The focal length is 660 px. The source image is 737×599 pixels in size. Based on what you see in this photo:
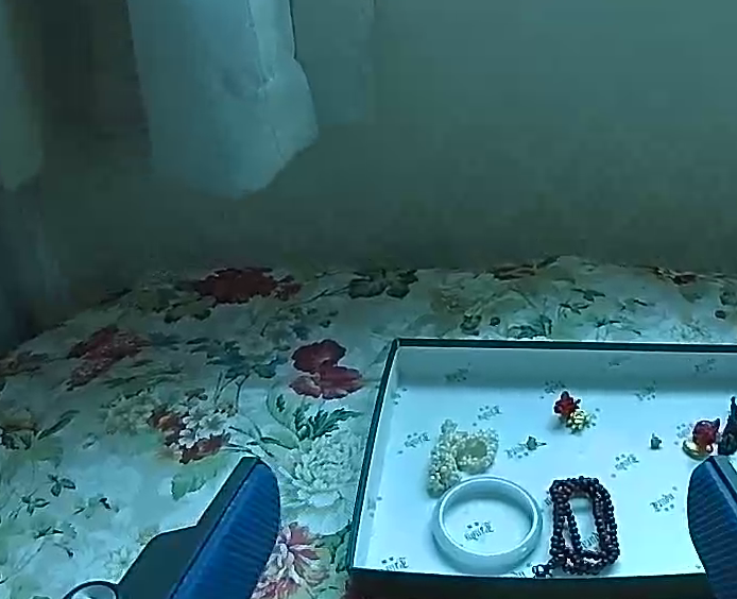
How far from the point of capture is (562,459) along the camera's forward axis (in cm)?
43.1

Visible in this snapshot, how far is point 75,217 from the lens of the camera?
0.768 m

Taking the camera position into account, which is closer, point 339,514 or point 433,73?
point 339,514

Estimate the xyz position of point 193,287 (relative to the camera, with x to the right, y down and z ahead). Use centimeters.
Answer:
(-19.2, -1.3, 70.1)

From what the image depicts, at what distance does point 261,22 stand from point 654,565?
1.517 feet

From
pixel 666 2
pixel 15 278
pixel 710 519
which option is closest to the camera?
pixel 710 519

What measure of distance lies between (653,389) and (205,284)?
0.470 m

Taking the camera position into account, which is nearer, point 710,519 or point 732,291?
point 710,519

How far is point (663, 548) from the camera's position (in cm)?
35.7

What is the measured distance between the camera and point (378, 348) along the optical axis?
1.907ft

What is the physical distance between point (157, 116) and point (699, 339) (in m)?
0.498

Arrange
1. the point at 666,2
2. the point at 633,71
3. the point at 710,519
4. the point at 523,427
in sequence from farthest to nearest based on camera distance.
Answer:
the point at 633,71 > the point at 666,2 > the point at 523,427 > the point at 710,519

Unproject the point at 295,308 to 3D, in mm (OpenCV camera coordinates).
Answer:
(-72, 9, 647)

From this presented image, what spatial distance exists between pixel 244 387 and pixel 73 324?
0.251m

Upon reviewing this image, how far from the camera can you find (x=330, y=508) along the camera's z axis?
0.421 meters

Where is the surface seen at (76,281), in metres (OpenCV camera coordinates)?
(-0.395, -0.023, 0.819)

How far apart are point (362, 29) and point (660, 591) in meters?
0.497

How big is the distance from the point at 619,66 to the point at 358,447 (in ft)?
1.458

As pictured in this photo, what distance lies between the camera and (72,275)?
0.814m

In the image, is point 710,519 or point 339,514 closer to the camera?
point 710,519

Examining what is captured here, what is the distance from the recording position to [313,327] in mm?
618

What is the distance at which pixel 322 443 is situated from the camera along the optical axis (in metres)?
0.471

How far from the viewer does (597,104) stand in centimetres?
61.5
